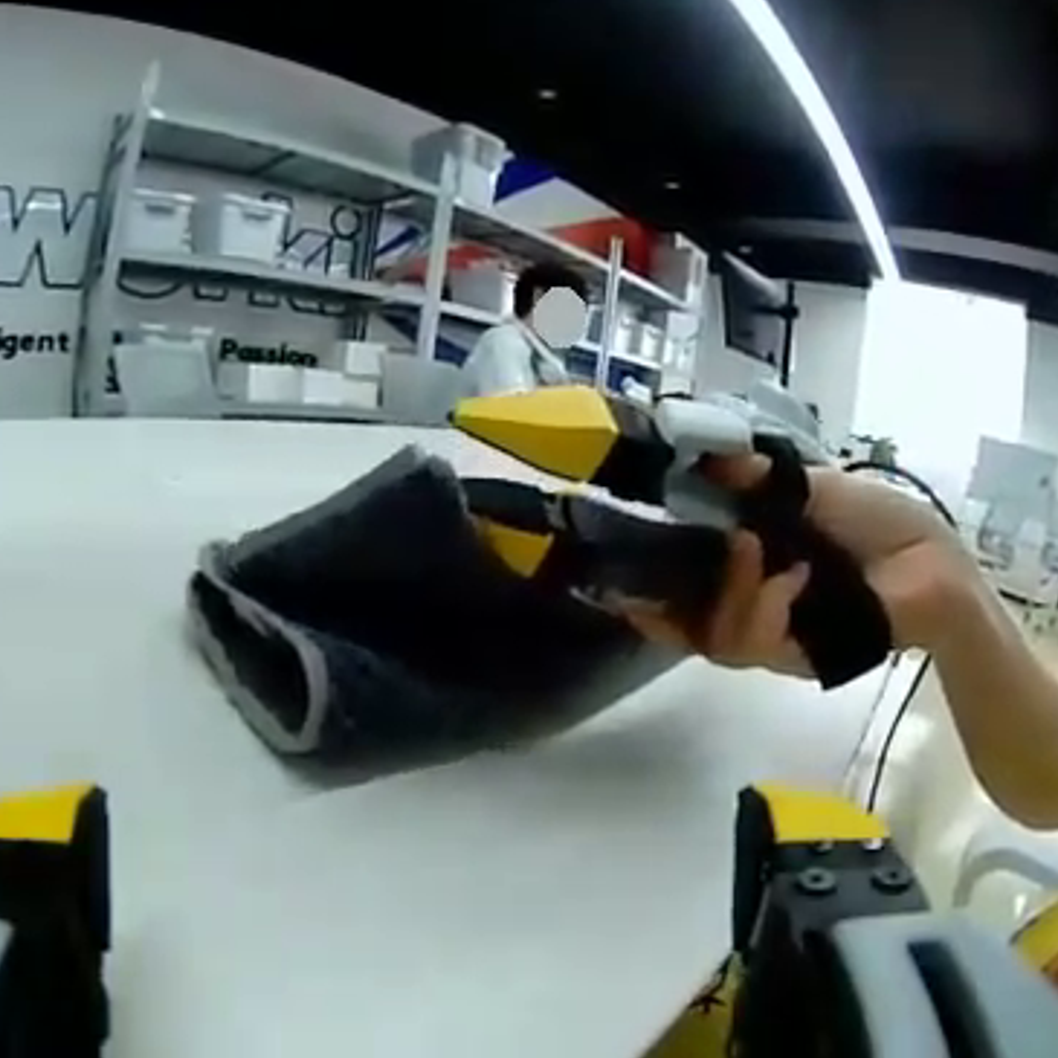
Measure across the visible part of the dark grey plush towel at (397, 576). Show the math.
Actual span ≈ 10.8 cm
Edges: (352, 485), (479, 743)
Apparent span = √((479 - 352)² + (743 - 485)²) = 288 px
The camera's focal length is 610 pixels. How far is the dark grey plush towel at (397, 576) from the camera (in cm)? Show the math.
Depth = focal length × actual span / apparent span = 610 × 10.8 / 288 = 22.9 cm
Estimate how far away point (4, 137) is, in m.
1.641
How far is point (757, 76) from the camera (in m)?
2.480
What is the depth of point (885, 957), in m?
0.045
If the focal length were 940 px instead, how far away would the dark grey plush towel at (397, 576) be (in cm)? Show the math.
Depth = focal length × actual span / apparent span = 940 × 10.8 / 288 = 35.2 cm
